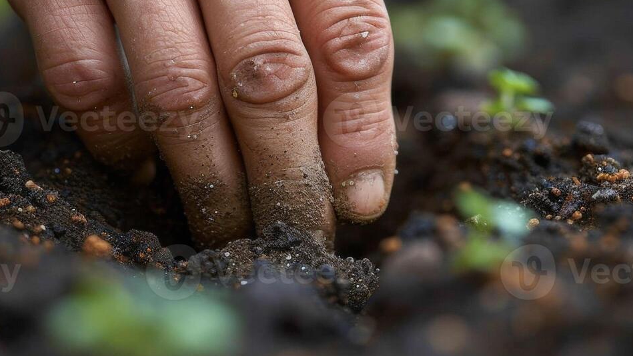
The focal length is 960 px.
Query: Say the depth of the green sprout at <141, 330>.
Result: 18.3 centimeters
